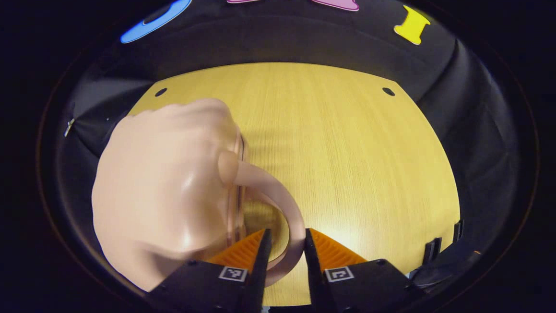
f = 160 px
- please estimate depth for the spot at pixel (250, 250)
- It's 8.2 centimeters away.
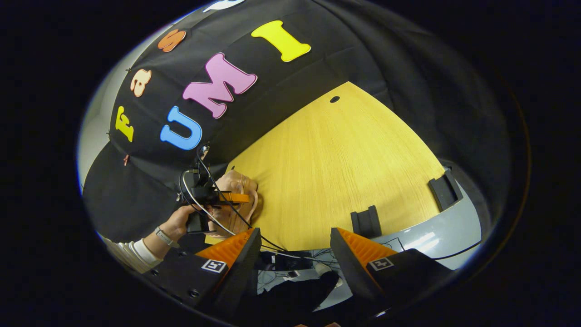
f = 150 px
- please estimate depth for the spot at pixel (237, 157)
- It's 101.7 centimeters away.
